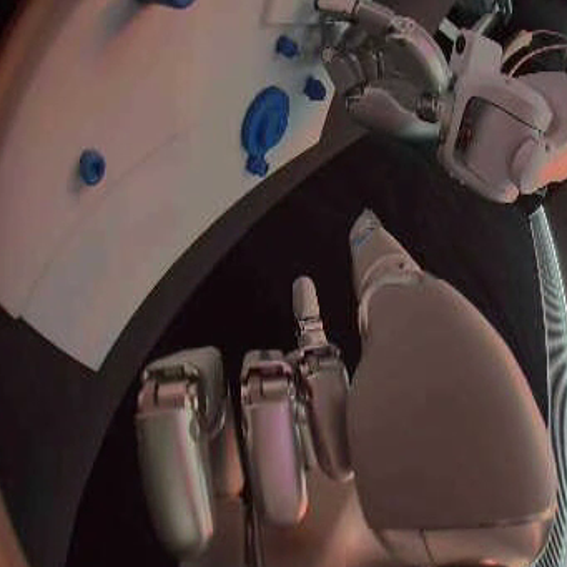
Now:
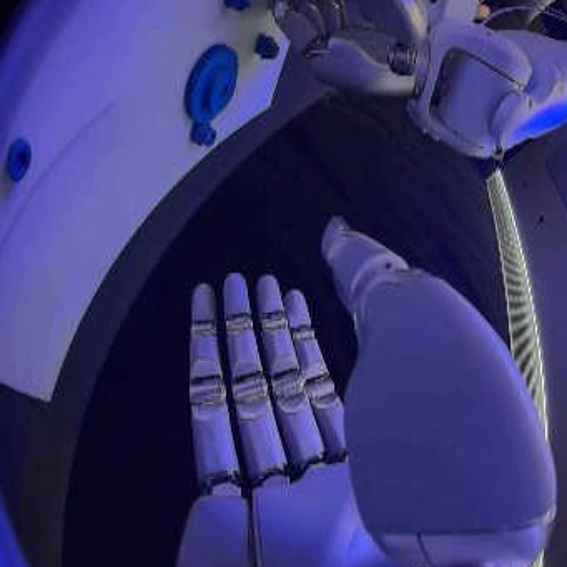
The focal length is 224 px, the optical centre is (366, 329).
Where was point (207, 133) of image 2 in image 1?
[260, 165]
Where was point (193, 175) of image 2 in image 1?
[246, 201]
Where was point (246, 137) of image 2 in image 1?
[296, 169]
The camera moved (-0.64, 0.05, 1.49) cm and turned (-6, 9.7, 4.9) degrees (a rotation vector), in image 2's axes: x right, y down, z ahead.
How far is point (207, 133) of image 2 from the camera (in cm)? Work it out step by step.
Match in image 1: (260, 165)
Lens distortion: too large to triangulate
Depth ≈ 14.8 cm
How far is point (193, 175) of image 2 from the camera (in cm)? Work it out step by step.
Match in image 1: (246, 201)
Lens distortion: too large to triangulate
Depth ≈ 20.0 cm
